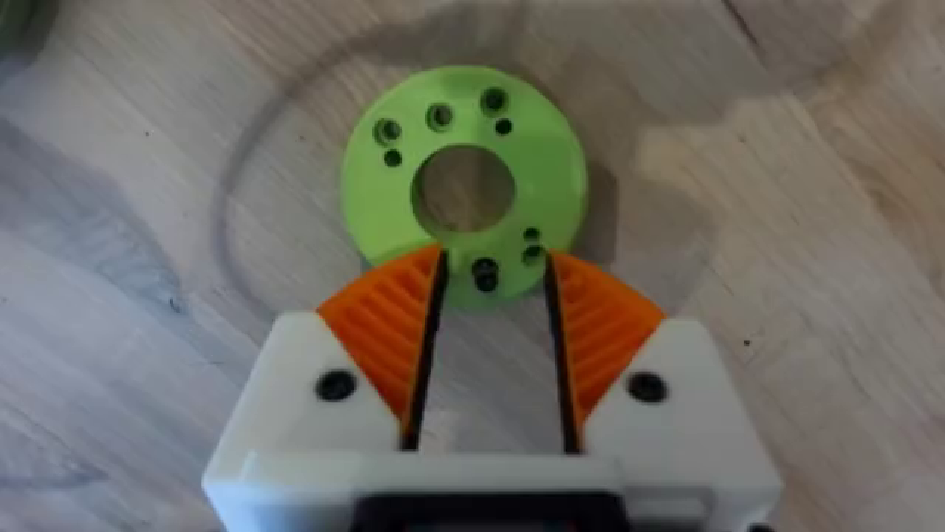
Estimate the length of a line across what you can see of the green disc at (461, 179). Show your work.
Physical size ~ 8.9 cm
Edge pixels: (357, 124), (574, 239)
Size in the image = sqrt((574 - 357)**2 + (239 - 124)**2) = 246 px
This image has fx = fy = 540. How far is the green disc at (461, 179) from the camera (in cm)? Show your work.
Distance from the camera = focal length * physical size / size in the image = 540 * 8.9 / 246 = 19.5 cm
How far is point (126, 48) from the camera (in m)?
0.196
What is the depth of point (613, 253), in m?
0.218
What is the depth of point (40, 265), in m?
0.226
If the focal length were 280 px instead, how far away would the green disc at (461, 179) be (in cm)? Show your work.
Distance from the camera = focal length * physical size / size in the image = 280 * 8.9 / 246 = 10.1 cm
